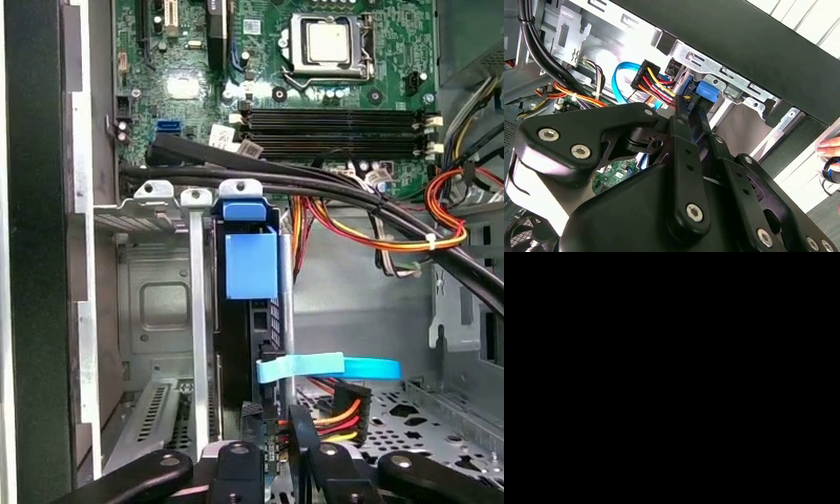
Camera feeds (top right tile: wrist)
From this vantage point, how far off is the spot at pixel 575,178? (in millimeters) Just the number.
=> 69
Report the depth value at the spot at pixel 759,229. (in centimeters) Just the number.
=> 6.9
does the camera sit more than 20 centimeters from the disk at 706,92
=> no
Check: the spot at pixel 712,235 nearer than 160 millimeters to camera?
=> yes
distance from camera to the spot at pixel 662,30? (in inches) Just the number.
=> 5.1
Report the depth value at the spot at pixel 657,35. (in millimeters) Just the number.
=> 132
